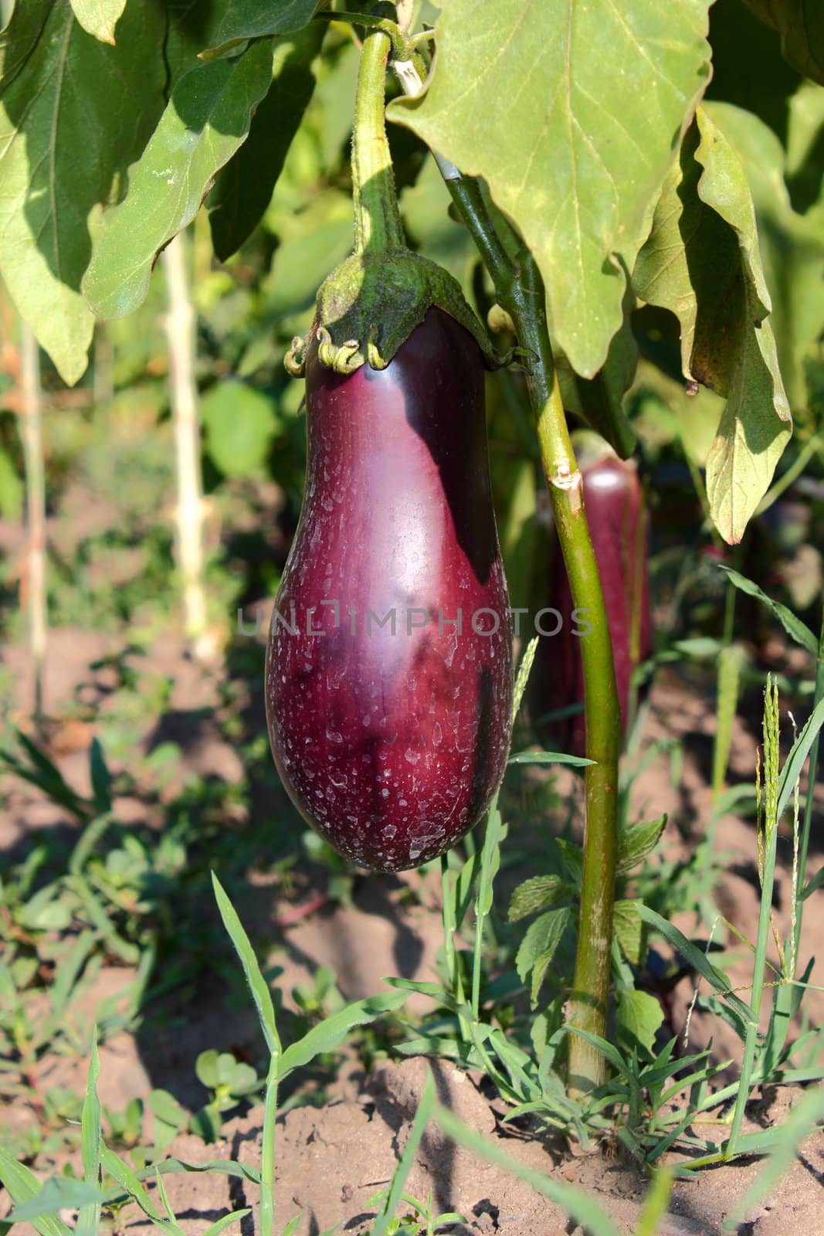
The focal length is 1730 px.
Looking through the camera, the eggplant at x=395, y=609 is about 53 cm away.
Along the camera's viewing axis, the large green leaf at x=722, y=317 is 55 cm out.
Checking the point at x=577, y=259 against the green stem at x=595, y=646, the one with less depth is the point at x=577, y=259.
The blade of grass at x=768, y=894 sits 52 cm from the camera.
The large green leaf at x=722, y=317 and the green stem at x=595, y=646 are 11 cm apart.
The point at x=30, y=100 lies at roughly 60 cm from the camera.
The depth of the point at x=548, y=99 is 46 cm.
